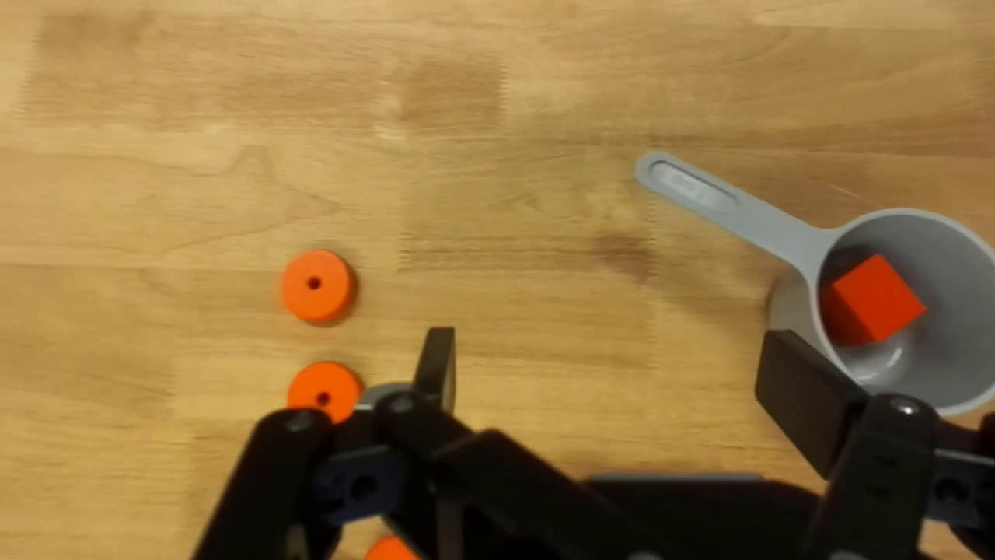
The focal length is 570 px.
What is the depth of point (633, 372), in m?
0.29
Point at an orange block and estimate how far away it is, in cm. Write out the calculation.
Position in the image: (872, 306)
Edges: (846, 274), (886, 337)
Size in pixels = √((886 - 846)² + (337 - 274)²) = 75 px
Real size ≈ 3.3 cm
Distance from the camera = focal length × real size / size in pixels = 570 × 3.3 / 75 = 25.1 cm
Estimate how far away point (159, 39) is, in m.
0.33
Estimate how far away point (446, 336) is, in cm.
14.9
